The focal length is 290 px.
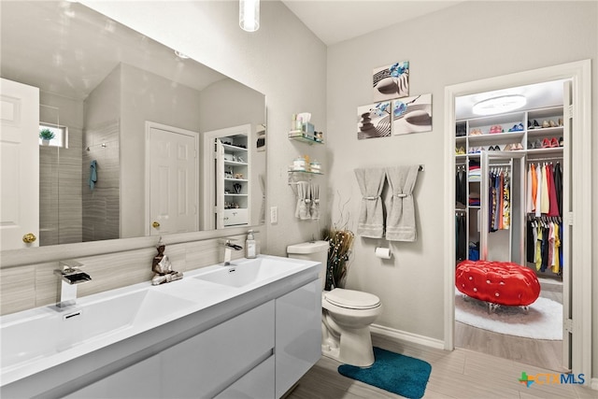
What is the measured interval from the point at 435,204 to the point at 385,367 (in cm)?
134

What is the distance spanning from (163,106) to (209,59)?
0.47m

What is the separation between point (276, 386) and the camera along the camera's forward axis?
4.64 feet

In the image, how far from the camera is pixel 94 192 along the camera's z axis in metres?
1.21

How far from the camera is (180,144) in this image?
5.12 ft

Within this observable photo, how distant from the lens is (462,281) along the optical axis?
3361 millimetres

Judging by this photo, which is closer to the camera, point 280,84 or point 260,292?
point 260,292

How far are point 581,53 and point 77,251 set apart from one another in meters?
3.14

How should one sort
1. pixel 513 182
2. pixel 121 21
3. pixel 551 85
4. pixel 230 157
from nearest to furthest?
pixel 121 21
pixel 230 157
pixel 551 85
pixel 513 182

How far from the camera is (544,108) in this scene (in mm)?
4168

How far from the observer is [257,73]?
6.88ft

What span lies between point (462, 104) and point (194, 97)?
387 centimetres

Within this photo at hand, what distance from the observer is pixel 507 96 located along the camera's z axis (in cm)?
365

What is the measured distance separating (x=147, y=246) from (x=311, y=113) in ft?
6.25

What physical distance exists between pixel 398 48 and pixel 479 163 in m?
2.80

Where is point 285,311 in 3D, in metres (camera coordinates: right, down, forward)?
(-0.07, 0.56, 1.48)

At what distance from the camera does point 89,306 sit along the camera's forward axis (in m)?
1.05

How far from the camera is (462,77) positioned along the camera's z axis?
2381mm

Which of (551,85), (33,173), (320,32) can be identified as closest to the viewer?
(33,173)

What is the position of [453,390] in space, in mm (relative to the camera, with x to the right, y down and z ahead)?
(1005, 1239, 1917)

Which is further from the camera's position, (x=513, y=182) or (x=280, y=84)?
(x=513, y=182)

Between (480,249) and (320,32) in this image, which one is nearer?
(320,32)

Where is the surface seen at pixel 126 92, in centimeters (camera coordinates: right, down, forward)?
(-77, -48, 132)
